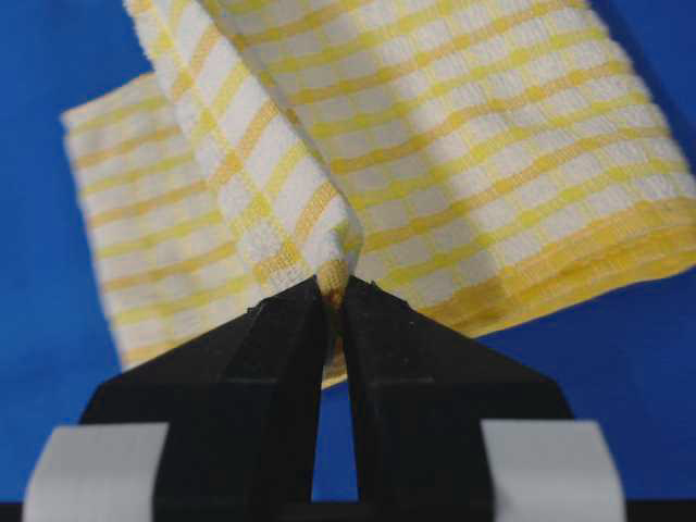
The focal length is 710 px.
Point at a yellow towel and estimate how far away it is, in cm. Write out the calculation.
Location: (470, 154)
Opposite edges: (80, 187), (669, 135)
Size in the image = √((669 − 80)² + (187 − 135)²) = 591 px
Physical size ≈ 20.8 cm
Depth = focal length × physical size / size in the image = 710 × 20.8 / 591 = 25.0 cm
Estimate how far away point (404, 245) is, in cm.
22.6
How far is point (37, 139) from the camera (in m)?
0.295
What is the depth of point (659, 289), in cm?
21.8
